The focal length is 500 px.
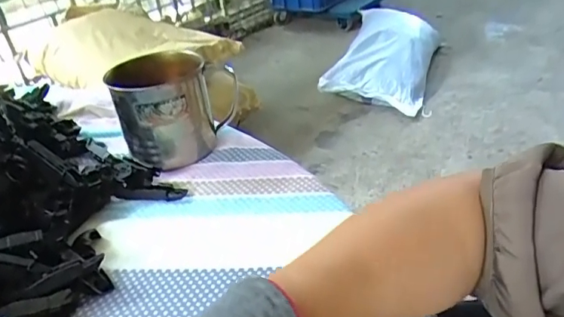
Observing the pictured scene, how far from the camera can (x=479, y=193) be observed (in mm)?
316

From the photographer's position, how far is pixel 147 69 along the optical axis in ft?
1.65

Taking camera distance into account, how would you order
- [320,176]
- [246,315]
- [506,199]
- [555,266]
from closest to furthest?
[246,315]
[555,266]
[506,199]
[320,176]

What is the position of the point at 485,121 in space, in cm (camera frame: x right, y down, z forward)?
(79.6, -14.6, 194.3)

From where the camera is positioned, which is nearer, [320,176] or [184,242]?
[184,242]

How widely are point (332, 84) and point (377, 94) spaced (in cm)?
21.0

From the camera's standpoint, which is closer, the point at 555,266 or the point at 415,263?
the point at 555,266

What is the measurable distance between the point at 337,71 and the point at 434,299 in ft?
6.51

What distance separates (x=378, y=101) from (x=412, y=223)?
2.08 metres

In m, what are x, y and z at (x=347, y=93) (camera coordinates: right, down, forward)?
(0.317, -0.310, 2.394)

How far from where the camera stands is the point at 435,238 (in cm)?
30.5

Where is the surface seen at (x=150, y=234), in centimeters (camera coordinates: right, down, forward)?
(-11.2, 6.4, 42.3)

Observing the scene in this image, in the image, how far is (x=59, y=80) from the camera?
1.98 m

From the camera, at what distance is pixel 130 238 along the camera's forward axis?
425 mm

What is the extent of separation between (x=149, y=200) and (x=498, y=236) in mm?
282

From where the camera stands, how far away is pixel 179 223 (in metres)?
0.42

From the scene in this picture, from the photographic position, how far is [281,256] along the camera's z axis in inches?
16.97

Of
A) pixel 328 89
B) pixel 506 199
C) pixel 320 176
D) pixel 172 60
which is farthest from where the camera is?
pixel 328 89

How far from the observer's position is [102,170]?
0.44 m

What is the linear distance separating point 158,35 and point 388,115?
105.9 cm

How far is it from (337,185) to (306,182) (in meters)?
1.34

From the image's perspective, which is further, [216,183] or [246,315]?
[216,183]

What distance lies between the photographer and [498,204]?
0.29m
